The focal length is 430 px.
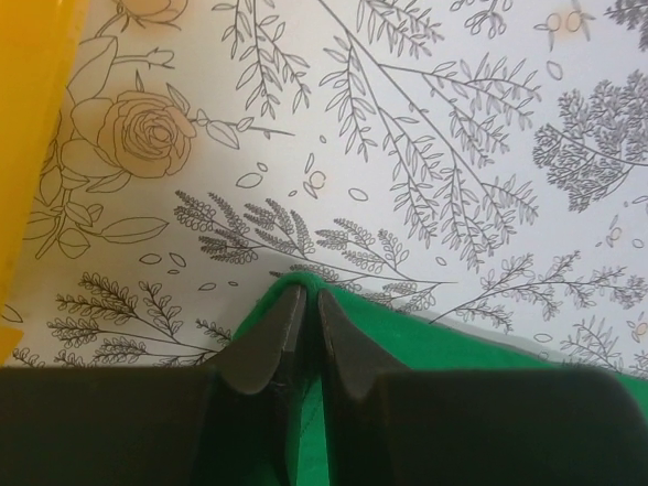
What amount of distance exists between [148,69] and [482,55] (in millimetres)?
113

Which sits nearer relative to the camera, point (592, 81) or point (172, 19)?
point (172, 19)

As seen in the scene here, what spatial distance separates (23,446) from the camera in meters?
0.030

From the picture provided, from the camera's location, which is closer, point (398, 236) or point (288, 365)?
point (288, 365)

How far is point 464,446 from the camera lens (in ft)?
0.101

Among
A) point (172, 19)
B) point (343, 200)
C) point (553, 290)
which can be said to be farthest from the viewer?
point (553, 290)

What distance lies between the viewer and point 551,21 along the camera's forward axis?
0.158m

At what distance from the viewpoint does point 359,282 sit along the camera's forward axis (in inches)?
6.63

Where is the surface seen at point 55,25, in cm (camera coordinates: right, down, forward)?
(-7.3, -5.9, 11.4)

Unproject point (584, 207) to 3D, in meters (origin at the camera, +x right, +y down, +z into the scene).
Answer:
(0.114, -0.015, 0.190)

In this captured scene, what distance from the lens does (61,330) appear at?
141 mm

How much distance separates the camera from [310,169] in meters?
0.149

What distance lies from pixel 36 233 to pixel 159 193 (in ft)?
0.127

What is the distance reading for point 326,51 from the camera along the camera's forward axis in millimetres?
139

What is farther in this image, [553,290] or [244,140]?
[553,290]

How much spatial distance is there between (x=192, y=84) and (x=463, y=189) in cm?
10.6

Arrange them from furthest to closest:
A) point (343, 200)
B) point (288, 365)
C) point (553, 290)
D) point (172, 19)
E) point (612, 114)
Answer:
point (553, 290) → point (612, 114) → point (343, 200) → point (172, 19) → point (288, 365)

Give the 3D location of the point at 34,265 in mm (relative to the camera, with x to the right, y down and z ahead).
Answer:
(-91, 7, 132)

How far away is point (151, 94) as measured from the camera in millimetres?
128

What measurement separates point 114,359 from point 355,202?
102mm

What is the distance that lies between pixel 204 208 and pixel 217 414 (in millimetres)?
109

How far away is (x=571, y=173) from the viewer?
18.2 cm

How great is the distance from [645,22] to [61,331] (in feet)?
0.800
